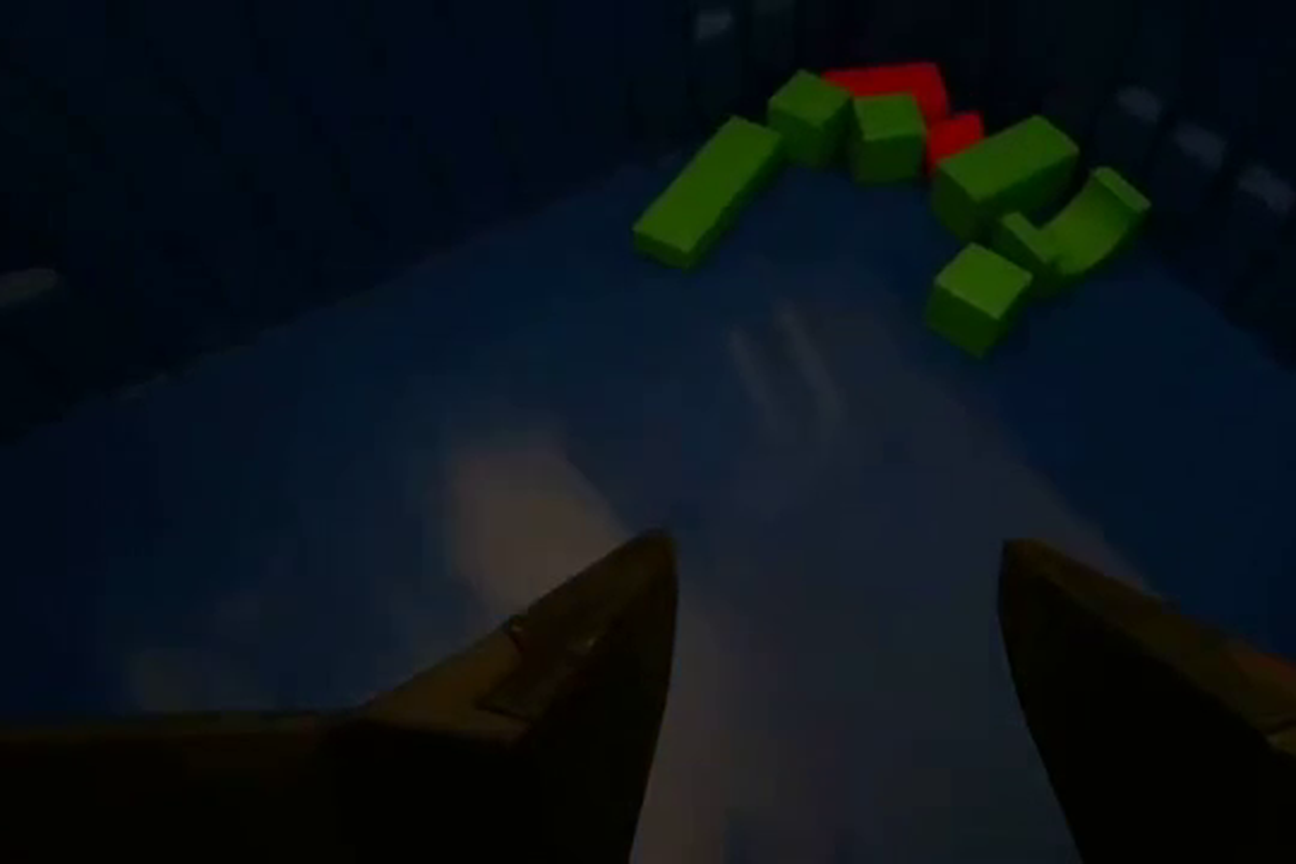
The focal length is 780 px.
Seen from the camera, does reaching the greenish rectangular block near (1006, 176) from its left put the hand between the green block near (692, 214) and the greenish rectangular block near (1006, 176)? yes
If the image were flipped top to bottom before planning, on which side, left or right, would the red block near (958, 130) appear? right
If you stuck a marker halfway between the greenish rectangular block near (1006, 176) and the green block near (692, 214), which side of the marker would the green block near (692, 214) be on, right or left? left
